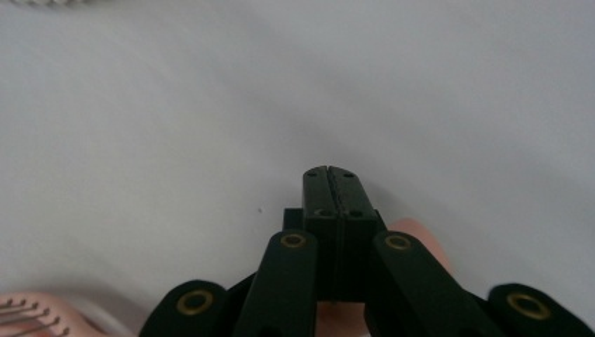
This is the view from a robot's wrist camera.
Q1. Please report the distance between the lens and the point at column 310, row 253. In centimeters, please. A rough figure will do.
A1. 7 cm

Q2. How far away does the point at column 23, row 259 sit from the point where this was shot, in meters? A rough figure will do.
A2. 0.11 m

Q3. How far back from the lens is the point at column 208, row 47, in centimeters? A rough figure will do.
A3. 14 cm

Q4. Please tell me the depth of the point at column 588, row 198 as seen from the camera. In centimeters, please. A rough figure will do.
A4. 13 cm

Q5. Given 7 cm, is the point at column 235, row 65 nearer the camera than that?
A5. no

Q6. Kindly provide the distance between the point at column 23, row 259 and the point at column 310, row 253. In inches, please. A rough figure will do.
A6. 4 in

